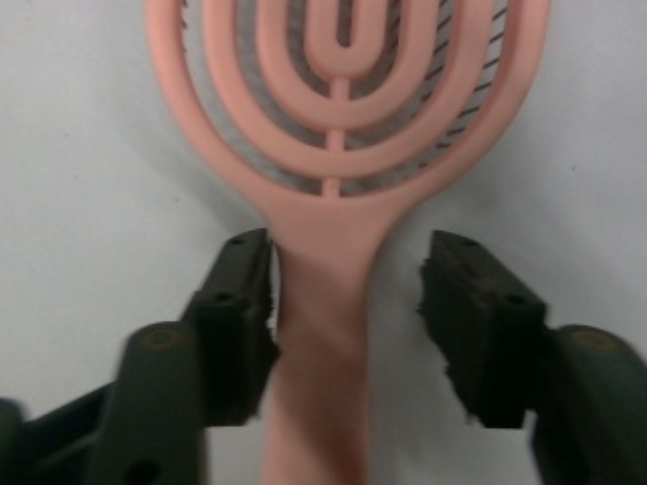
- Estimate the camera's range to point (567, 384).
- 6.4 cm.
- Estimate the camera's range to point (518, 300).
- 7.4 cm.
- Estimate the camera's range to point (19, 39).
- 10.6 cm.
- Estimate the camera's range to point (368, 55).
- 8.4 cm.
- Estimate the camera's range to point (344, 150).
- 9.5 cm.
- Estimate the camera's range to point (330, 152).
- 8.9 cm.
